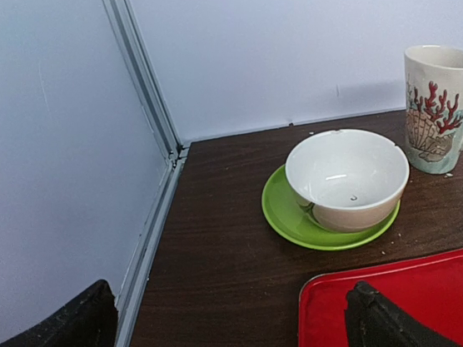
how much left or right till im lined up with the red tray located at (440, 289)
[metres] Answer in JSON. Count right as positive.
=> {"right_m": 0.179}
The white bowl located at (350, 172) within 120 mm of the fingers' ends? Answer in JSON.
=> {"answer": false}
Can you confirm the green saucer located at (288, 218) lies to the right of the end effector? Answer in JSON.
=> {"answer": true}
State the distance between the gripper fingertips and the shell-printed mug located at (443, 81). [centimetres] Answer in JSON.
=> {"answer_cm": 27.2}
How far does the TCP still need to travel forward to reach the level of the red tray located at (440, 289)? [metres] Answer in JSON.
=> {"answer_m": 0.049}
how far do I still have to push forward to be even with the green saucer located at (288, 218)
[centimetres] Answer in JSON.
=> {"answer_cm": 16.6}
